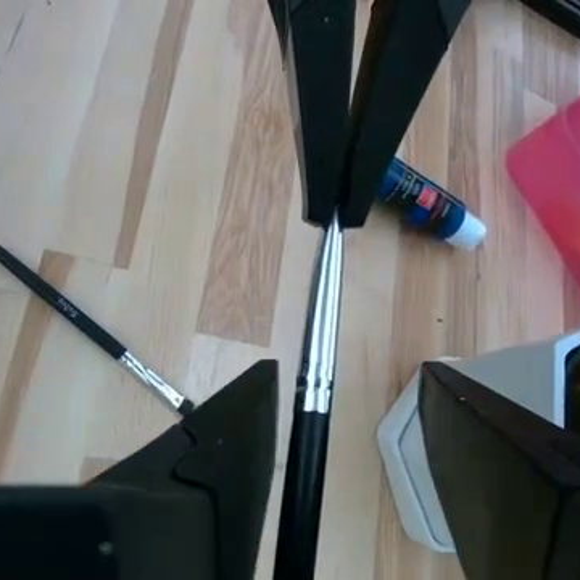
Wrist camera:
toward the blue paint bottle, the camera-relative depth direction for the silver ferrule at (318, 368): farther
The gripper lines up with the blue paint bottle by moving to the right.
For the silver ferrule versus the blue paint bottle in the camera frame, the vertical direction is down.
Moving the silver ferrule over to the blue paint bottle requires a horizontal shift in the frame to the right.
